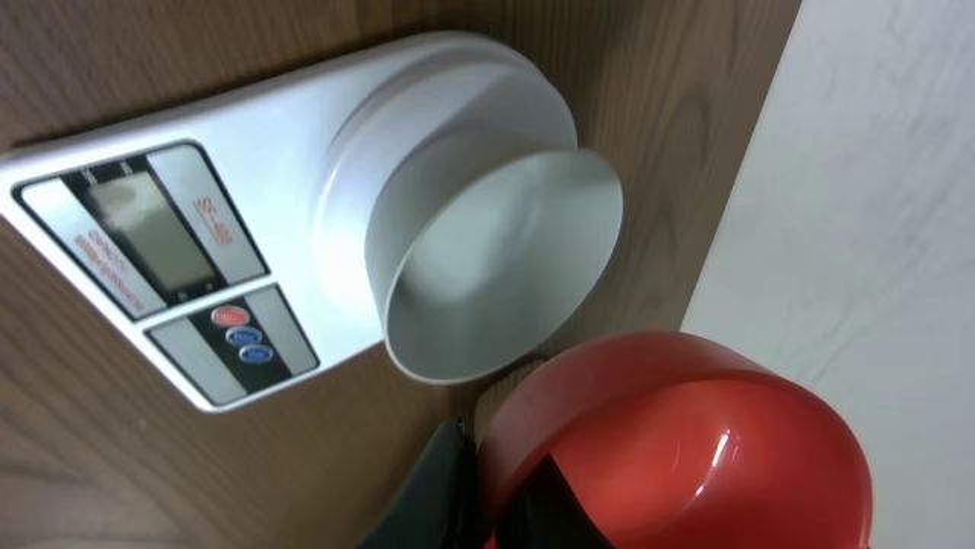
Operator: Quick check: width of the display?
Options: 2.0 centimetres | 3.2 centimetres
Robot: 2.0 centimetres
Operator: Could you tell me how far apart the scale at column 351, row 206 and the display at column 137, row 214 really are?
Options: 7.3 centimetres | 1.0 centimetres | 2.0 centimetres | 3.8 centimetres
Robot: 7.3 centimetres
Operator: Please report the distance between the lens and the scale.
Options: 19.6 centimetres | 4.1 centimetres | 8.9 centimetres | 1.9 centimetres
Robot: 19.6 centimetres
